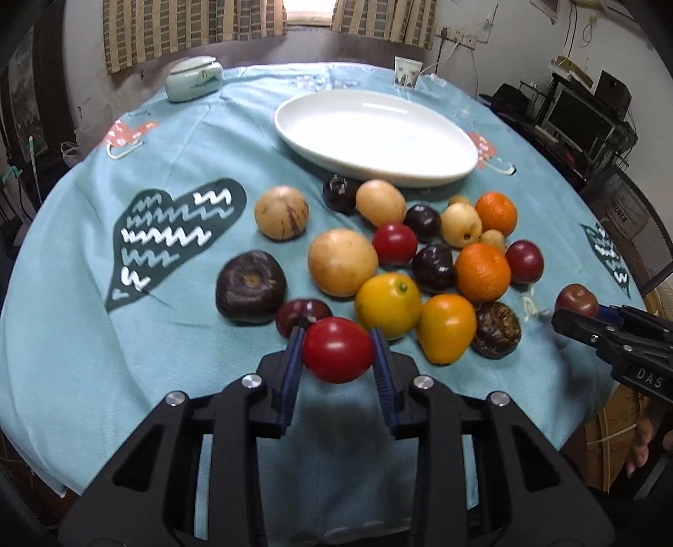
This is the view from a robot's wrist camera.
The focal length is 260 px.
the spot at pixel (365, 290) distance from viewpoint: 140mm.
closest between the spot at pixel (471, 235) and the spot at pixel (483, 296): The spot at pixel (483, 296).
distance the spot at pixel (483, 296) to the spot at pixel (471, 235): 59mm.
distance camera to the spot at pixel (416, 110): 343mm.
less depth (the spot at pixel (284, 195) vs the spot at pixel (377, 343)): The spot at pixel (377, 343).
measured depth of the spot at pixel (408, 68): 472mm.
